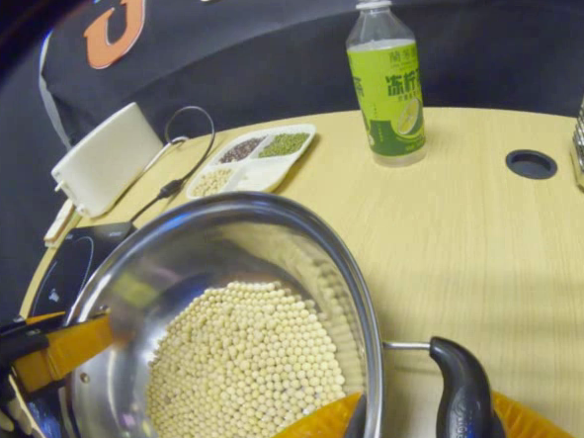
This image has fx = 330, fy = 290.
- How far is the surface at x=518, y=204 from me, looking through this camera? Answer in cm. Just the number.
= 23.1
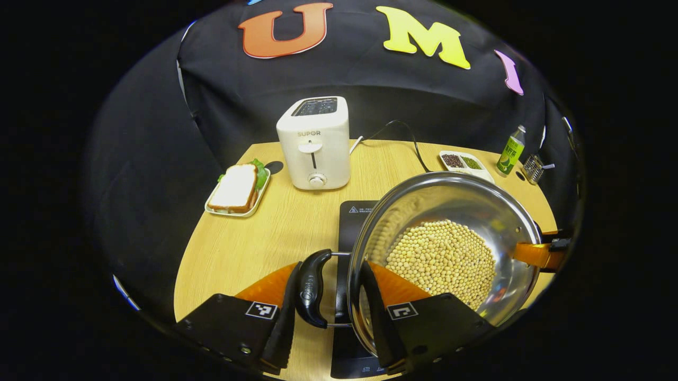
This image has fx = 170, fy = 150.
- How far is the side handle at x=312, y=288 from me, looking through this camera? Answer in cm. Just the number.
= 10.4
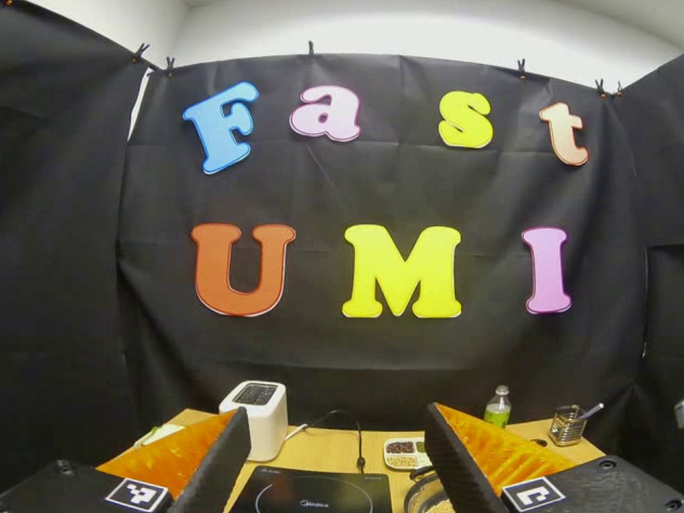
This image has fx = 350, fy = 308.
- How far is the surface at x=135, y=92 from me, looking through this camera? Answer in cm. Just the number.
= 97.5
